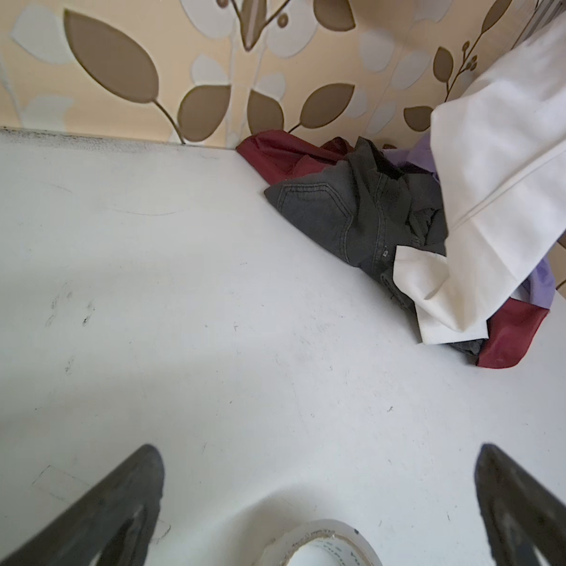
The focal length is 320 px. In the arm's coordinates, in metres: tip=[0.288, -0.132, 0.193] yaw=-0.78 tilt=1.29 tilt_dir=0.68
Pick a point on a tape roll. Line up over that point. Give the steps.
Tape roll: pixel (329, 529)
Going straight down, the gripper lands at: (222, 558)
Gap right in the image: about 0.060 m
Gap up in the image: about 0.010 m
Image right, in the arm's axes = (cos(yaw), sin(yaw)) = (cos(-0.78), sin(-0.78)) = (0.711, -0.703)
Image up, in the arm's axes = (-sin(yaw), cos(yaw)) = (0.703, 0.711)
Move = gap right * image right + gap up * image up = 0.060 * (0.711, -0.703) + 0.010 * (0.703, 0.711) = (0.050, -0.035) m
Goal = tip + move = (0.288, -0.132) + (0.050, -0.035) = (0.338, -0.167) m
Distance to move = sqrt(0.050^2 + (-0.035)^2) = 0.061 m
Lined up to begin with (within 0.02 m)? 0.061 >= 0.02, so no
